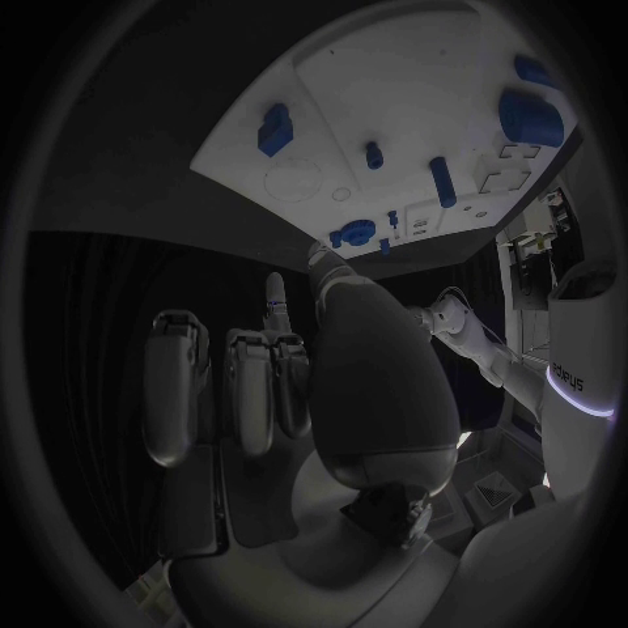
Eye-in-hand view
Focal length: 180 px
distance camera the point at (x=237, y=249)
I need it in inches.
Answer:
12 inches
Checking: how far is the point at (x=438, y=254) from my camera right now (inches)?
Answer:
19 inches
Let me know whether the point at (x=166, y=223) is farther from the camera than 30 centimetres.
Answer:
no
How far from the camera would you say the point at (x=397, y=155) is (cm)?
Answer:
12 centimetres
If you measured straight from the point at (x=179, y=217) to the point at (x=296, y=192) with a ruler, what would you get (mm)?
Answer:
156 millimetres
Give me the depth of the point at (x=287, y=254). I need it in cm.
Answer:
38 centimetres
